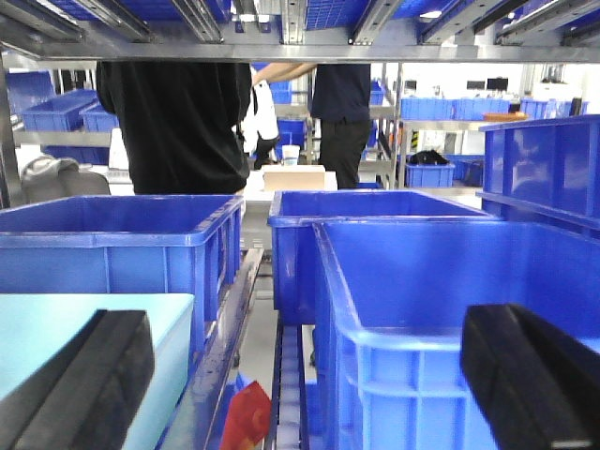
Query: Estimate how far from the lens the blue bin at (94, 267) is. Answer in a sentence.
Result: Its depth is about 59.0 centimetres.
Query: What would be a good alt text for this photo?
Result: A gripper's view of blue plastic bins and metal shelving, with people in the background.
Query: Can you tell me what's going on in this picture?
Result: Large blue plastic bins sit in a workspace lined with metal racks, with people in dark tops standing behind them and two dark gripper fingers in the foreground.
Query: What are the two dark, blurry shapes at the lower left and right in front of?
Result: A pale light-blue surface and a blue bin
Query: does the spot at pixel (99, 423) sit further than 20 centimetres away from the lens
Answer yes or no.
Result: no
